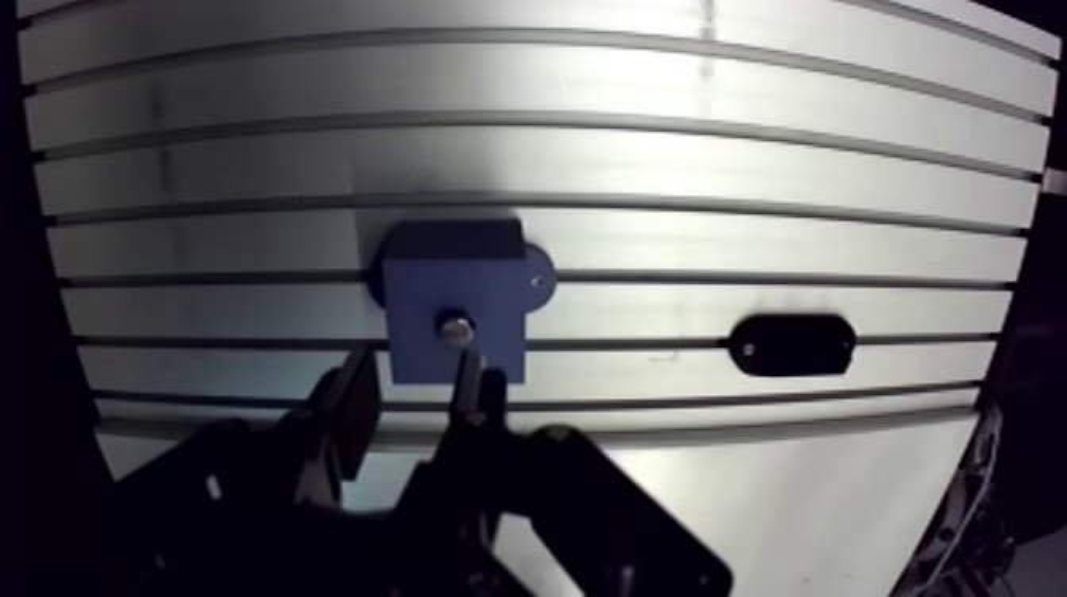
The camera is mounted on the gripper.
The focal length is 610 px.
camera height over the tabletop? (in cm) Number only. 36.0
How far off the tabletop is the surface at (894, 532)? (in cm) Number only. 1.6
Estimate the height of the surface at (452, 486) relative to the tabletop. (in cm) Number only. 27.7
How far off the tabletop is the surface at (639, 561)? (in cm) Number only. 29.5
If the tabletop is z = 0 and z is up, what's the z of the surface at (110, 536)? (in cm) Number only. 29.0
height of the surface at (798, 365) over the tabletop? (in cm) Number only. 3.2
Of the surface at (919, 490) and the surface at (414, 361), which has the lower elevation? surface at (919, 490)
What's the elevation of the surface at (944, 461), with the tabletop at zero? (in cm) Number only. 1.6
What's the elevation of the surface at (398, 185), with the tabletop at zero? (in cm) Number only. 0.0
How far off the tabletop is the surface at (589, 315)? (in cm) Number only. 0.0
